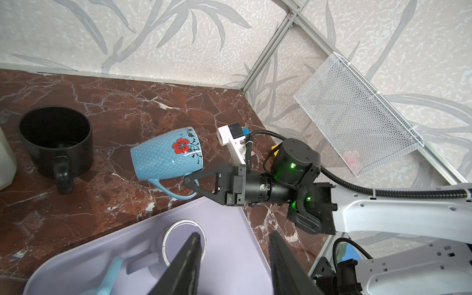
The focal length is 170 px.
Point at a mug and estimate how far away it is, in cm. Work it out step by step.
Location: (167, 154)
Edges: (138, 178), (202, 158)
Apparent size = sqrt((202 - 138)^2 + (178 - 158)^2) = 67 px
Real size ≈ 10.3 cm
Depth = focal length * real size / apparent size = 170 * 10.3 / 67 = 26.1 cm
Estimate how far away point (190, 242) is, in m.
0.08
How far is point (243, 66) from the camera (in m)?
0.79
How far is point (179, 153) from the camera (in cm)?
26.7
